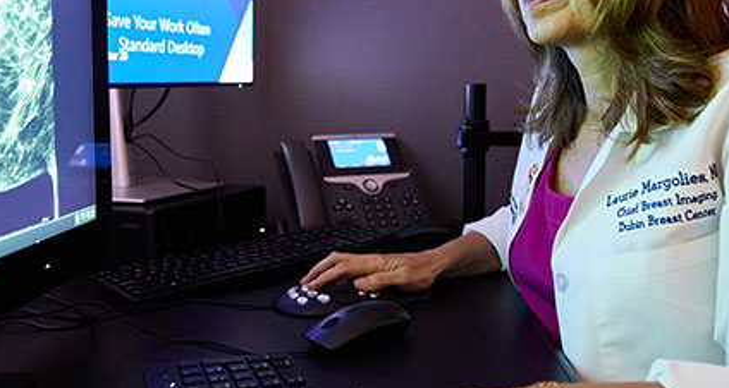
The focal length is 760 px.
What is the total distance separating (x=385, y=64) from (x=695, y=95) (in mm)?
947

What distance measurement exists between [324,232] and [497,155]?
63 cm

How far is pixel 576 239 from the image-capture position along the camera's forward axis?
3.03 feet

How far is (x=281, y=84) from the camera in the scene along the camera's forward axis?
173 centimetres

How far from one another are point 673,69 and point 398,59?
2.92ft

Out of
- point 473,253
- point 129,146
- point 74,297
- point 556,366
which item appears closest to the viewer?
point 556,366

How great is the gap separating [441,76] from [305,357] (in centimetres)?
110

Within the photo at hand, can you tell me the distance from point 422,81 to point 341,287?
0.82m

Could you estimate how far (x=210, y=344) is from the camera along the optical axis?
81cm

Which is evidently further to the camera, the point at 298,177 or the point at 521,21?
the point at 298,177

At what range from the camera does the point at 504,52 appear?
1.74 m

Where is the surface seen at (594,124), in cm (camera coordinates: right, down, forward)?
(36, -11, 117)

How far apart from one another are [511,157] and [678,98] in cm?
91

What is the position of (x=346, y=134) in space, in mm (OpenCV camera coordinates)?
(-39, -133, 1684)

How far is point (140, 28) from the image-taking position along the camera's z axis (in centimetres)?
130

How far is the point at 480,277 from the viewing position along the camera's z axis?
1.19 meters

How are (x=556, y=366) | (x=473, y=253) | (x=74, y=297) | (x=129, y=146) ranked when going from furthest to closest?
1. (x=129, y=146)
2. (x=473, y=253)
3. (x=74, y=297)
4. (x=556, y=366)

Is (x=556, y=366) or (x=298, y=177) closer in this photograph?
(x=556, y=366)

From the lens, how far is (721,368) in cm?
66

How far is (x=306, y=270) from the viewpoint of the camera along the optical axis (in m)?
1.15

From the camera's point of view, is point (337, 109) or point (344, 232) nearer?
point (344, 232)

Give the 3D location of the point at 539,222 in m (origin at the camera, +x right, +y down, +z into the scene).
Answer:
(0.26, 0.04, 1.12)

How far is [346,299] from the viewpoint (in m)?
0.99
